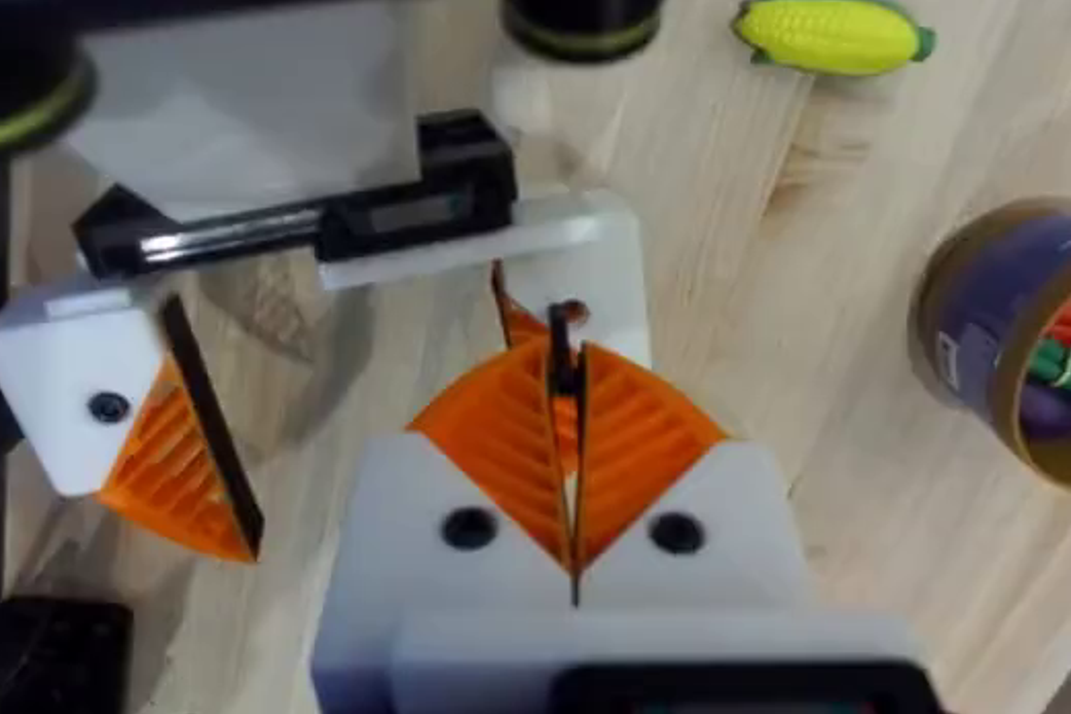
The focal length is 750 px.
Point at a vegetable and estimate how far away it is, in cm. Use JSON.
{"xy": [833, 27], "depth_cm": 34.3}
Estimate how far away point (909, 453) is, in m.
0.489
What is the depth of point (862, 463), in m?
0.486
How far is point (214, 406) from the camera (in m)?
0.229
